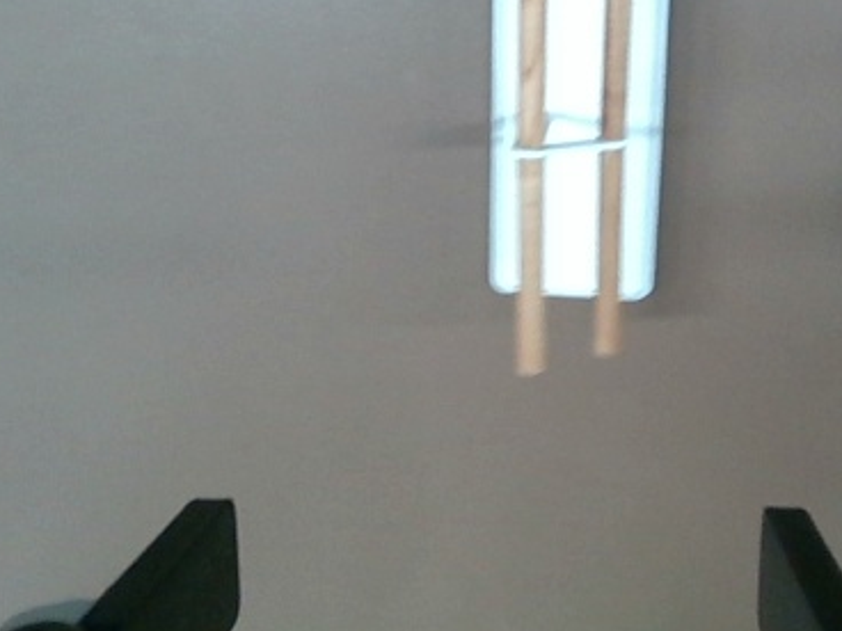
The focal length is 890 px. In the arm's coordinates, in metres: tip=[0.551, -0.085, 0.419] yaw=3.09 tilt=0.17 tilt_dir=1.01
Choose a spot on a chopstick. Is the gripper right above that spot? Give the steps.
Chopstick: pixel (531, 337)
Where the gripper would land: (593, 169)
Error right in the image ≈ -0.027 m
Error up in the image ≈ -0.071 m
Image right, in the arm's axes = (cos(yaw), sin(yaw)) = (cos(3.09), sin(3.09)) = (-0.999, 0.052)
Image up, in the arm's axes = (-sin(yaw), cos(yaw)) = (-0.052, -0.999)
Move = error right · image right + error up · image up = -0.027 · (-0.999, 0.052) + (-0.071) · (-0.052, -0.999) = (0.031, 0.070) m
New position = tip + move = (0.551, -0.085) + (0.031, 0.070) = (0.582, -0.015) m
Length of the move = √(0.031² + 0.070²) = 0.077 m
Lined up (within 0.02 m)? 0.077 ≥ 0.02, so no
